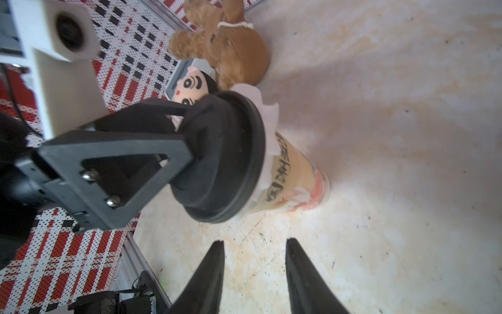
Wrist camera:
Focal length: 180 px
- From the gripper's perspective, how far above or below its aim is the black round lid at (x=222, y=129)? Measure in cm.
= up 5.5
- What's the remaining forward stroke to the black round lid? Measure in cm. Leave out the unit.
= 3.4
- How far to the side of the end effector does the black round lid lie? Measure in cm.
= left 1.8
